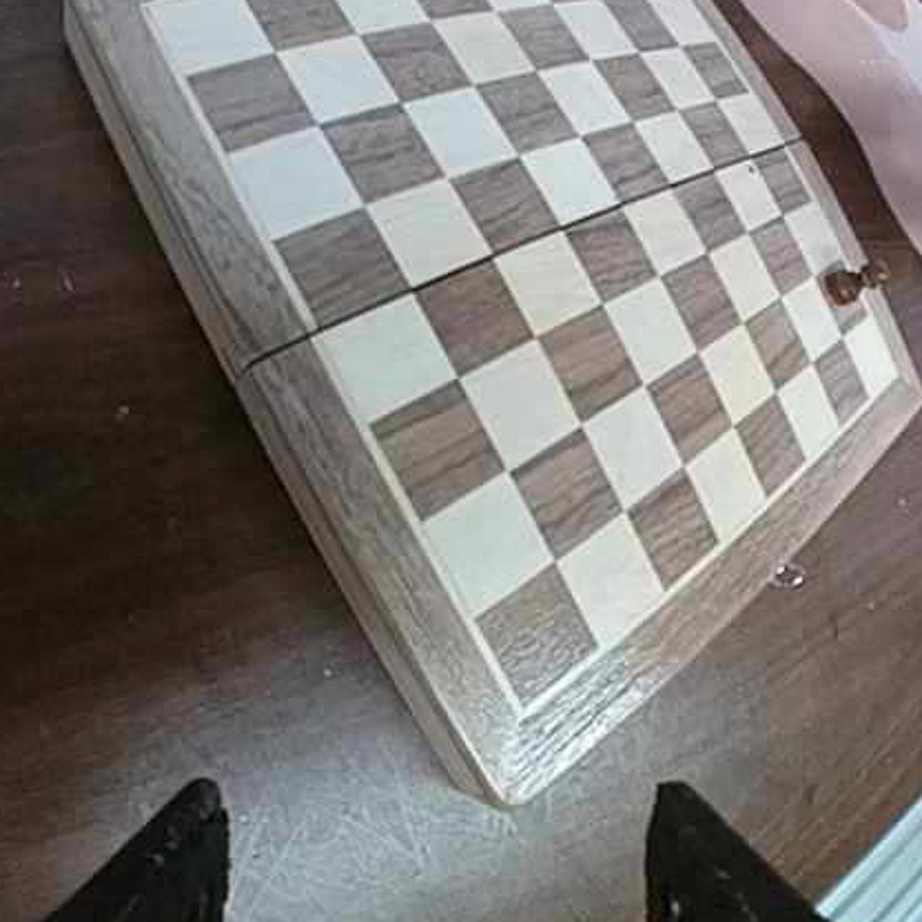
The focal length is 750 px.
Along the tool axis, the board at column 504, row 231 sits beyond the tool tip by 0.17 meters.
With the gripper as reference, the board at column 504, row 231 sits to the right.
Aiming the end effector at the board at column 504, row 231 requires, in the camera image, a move up.
